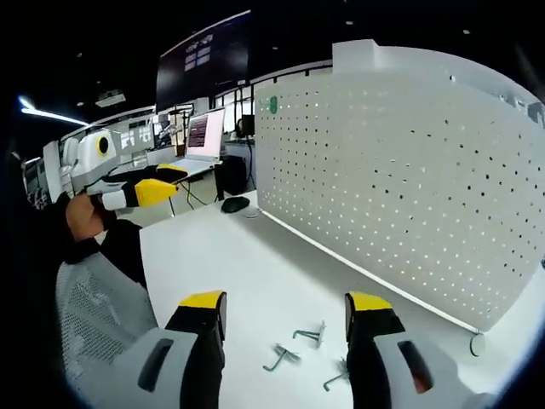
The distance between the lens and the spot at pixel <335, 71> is 2228 mm.
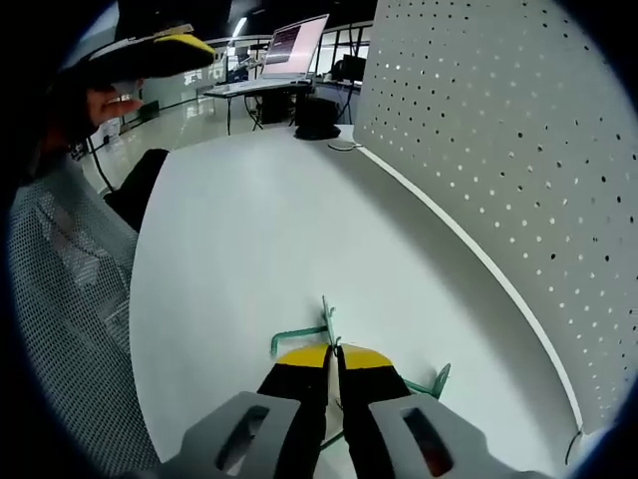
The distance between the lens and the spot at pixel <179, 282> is 149 mm.
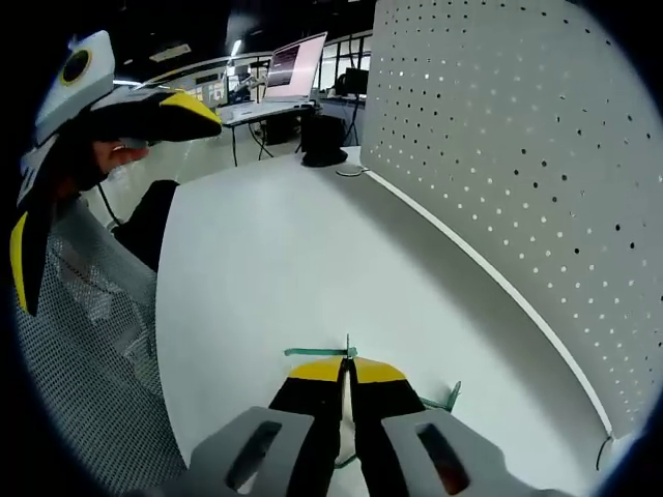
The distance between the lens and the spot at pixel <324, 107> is 2352 mm.
